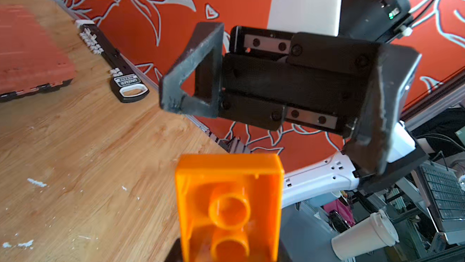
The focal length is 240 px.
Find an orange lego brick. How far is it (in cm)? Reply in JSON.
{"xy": [228, 187], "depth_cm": 7.3}
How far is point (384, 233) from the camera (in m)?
0.705
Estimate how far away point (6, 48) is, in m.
0.434
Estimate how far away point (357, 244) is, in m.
0.754
